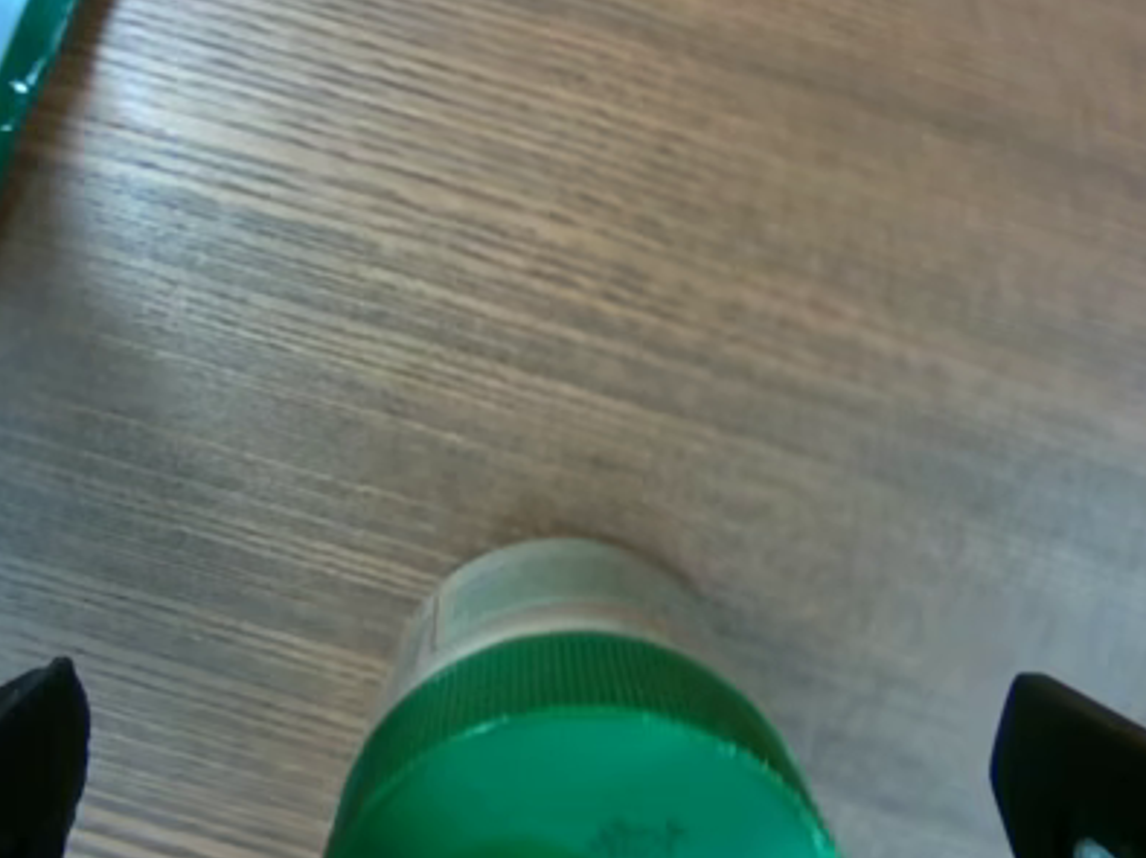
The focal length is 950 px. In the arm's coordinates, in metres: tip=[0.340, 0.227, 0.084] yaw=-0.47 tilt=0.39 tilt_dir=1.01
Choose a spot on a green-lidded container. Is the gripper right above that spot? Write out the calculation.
Green-lidded container: pixel (571, 772)
Spot straight below the gripper: (534, 664)
Offset right in the picture: about 0.004 m
Offset up in the picture: about -0.009 m
Picture right, in the arm's axes = (cos(yaw), sin(yaw)) = (cos(-0.47), sin(-0.47)) = (0.892, -0.453)
Picture up, in the arm's axes = (-sin(yaw), cos(yaw)) = (0.453, 0.892)
Move = offset right * picture right + offset up * picture up = 0.004 * (0.892, -0.453) + (-0.009) * (0.453, 0.892) = (-0.001, -0.010) m
Goal = tip + move = (0.340, 0.227) + (-0.001, -0.010) = (0.339, 0.217) m
Distance to move = sqrt((-0.001)^2 + (-0.010)^2) = 0.010 m
Lined up (within 0.02 m)? 0.010 < 0.02, so yes
